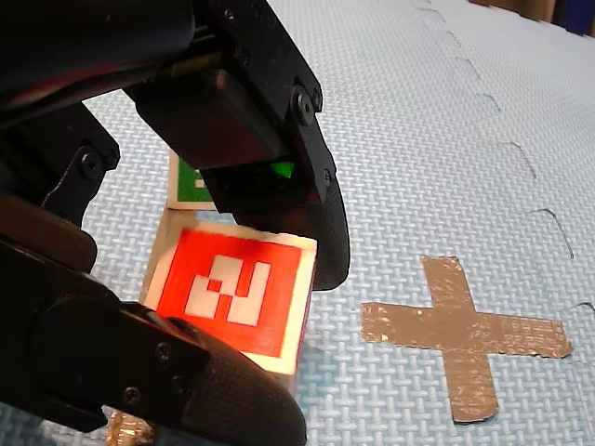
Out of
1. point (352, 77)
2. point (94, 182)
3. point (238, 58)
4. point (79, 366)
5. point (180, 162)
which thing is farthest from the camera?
point (352, 77)

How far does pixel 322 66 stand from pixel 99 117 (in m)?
0.131

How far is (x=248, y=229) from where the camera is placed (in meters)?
0.140

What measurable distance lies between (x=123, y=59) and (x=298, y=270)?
0.218ft

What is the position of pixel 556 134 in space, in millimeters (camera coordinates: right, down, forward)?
(159, -63, 302)

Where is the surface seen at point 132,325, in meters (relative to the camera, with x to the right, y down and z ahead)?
(-0.018, 0.010, 0.088)

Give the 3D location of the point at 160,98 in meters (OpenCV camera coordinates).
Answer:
(-0.018, -0.028, 0.111)

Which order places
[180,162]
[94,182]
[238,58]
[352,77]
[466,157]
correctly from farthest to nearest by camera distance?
[352,77] > [466,157] > [180,162] > [94,182] > [238,58]

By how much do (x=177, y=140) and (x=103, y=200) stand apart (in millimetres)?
102

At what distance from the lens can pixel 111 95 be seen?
28.5 centimetres

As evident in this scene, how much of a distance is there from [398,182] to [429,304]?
0.070 meters

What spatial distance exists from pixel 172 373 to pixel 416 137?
213mm

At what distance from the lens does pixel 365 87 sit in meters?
0.315

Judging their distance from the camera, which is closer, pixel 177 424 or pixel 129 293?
pixel 177 424

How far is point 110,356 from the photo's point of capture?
0.280ft

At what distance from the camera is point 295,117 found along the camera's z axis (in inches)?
5.00

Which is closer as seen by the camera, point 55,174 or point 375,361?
point 55,174

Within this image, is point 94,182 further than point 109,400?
Yes

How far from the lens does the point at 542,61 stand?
15.93 inches

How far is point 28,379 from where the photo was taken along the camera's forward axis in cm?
7.7

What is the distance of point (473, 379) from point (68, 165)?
11.8 cm

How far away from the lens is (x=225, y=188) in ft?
0.473

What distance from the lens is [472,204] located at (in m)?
0.235
